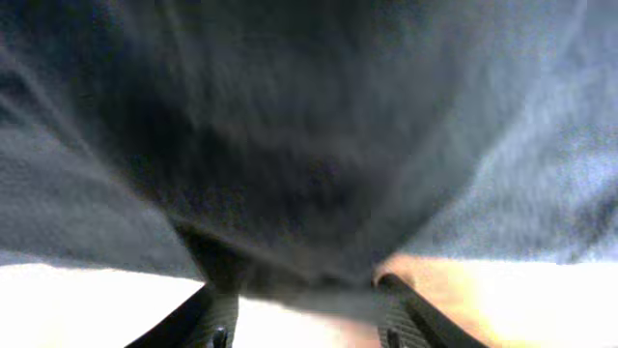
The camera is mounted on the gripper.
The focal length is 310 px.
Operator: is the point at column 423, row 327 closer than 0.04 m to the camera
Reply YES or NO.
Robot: NO
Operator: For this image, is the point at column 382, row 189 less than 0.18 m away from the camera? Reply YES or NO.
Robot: YES
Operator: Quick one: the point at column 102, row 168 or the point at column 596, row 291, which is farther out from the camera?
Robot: The point at column 596, row 291 is deeper.
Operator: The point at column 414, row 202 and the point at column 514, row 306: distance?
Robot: Close to 0.069 m.
